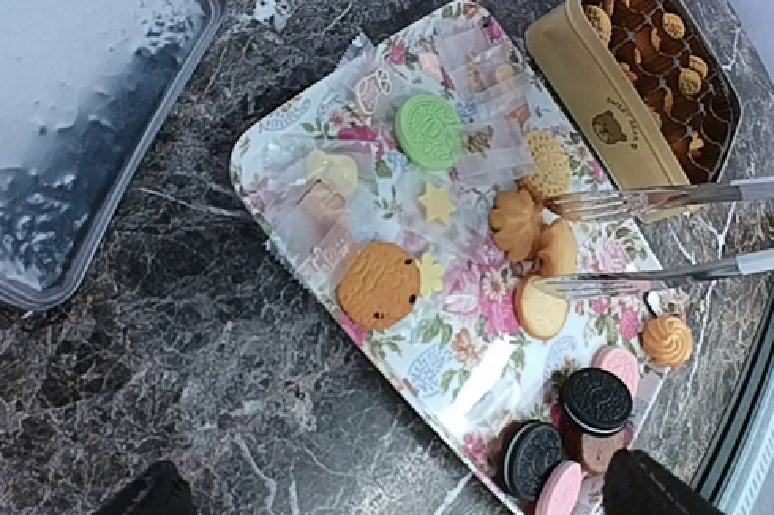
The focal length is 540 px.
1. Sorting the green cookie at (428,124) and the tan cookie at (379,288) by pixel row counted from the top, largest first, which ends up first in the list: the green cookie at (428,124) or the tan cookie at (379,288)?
the tan cookie
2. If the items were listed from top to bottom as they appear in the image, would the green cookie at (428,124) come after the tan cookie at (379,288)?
no
